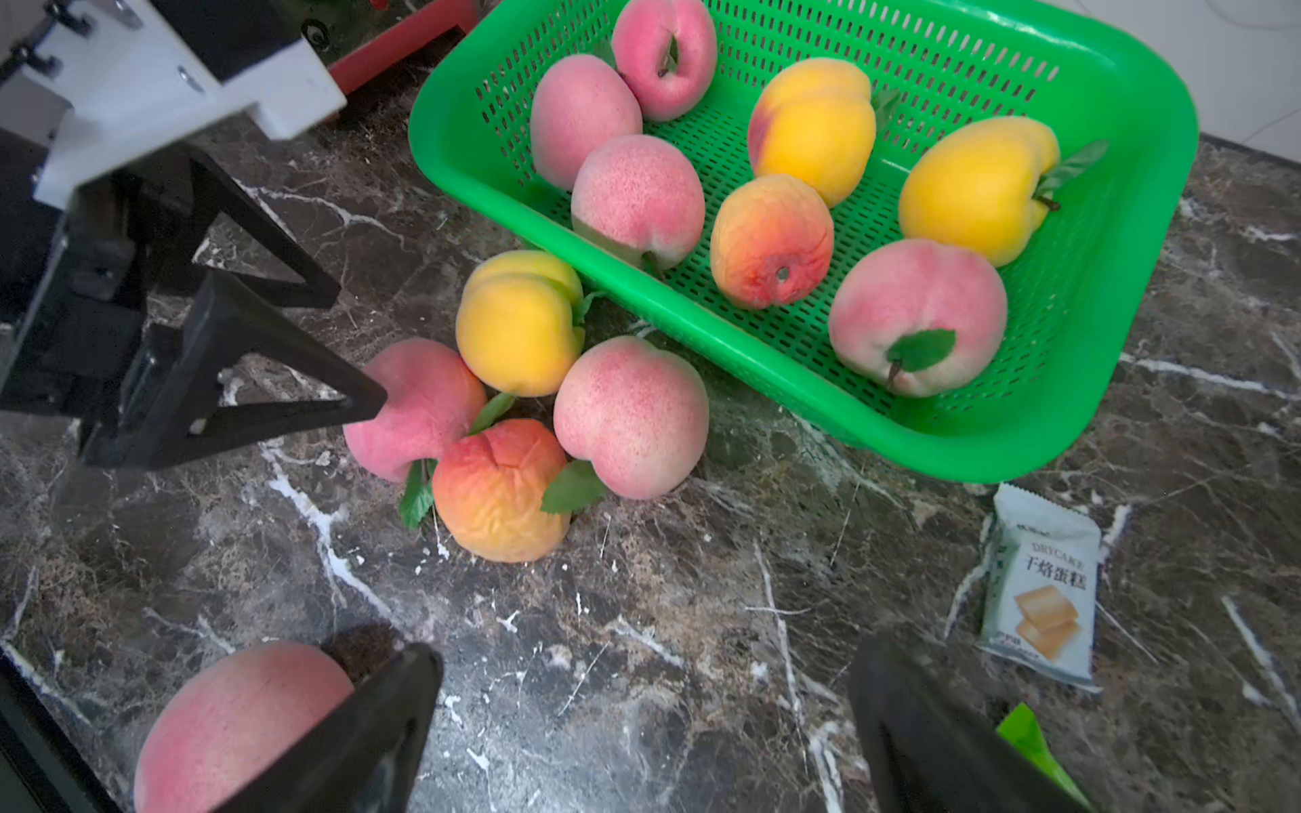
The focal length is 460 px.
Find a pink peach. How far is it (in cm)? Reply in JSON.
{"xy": [585, 103], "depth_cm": 28.6}
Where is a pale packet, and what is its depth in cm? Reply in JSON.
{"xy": [1045, 543], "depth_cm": 23.9}
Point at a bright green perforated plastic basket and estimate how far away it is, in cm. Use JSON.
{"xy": [996, 57], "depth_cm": 26.8}
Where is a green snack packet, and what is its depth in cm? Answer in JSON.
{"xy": [1023, 723], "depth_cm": 21.9}
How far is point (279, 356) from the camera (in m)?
0.16
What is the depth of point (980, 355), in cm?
22.2
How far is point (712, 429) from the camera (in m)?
0.29
